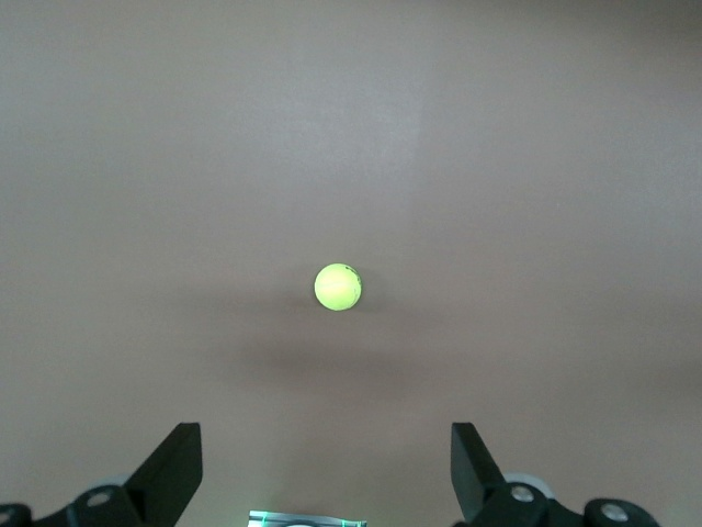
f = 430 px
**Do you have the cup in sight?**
No

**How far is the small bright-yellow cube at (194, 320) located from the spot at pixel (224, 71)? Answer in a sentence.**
I can't see the small bright-yellow cube here.

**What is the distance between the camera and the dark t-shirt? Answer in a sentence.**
The camera can't see the dark t-shirt from here.

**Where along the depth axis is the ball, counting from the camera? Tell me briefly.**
58.5cm from the camera.

